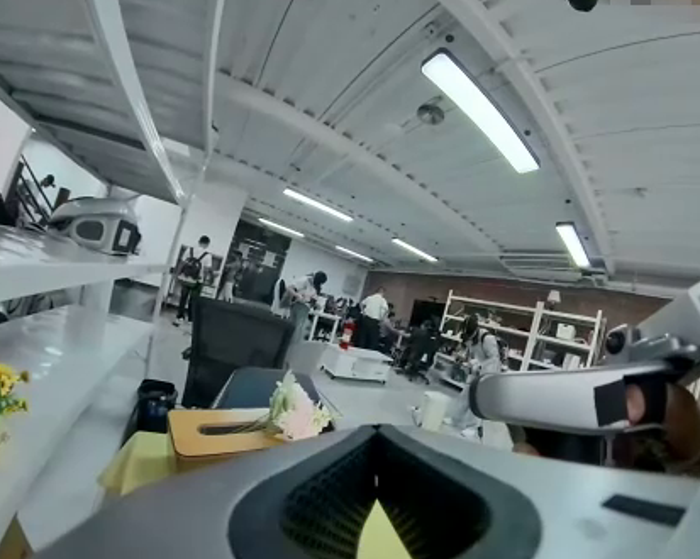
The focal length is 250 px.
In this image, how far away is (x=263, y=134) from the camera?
121.92 inches

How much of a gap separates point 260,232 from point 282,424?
16.632 feet

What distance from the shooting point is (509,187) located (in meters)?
2.571

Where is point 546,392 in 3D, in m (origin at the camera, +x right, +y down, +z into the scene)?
(0.088, 0.049, 0.089)

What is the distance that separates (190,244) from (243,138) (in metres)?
2.530

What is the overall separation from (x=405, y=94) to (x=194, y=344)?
235.7 cm

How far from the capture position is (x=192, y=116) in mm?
1190

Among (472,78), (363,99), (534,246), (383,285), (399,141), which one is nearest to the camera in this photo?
(472,78)

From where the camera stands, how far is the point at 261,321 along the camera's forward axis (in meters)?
1.134

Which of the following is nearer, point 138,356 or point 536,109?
point 536,109

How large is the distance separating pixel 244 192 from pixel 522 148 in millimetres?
4951

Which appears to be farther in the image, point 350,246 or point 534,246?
point 350,246

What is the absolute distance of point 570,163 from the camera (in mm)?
1569

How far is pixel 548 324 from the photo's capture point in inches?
137.93

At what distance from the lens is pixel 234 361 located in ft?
3.844

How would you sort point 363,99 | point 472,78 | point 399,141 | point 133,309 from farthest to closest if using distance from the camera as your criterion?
point 133,309
point 399,141
point 363,99
point 472,78

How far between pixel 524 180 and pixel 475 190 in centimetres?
66.0

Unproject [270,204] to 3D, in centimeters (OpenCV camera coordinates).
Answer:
(-157.1, -149.7, 493.0)

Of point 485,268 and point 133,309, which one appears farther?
point 485,268

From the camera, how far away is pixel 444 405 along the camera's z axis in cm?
237.5

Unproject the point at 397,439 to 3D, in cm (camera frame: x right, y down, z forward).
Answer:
(1.8, 6.3, 8.8)

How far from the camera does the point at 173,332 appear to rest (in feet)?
10.527

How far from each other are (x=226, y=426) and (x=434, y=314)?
5.108 m
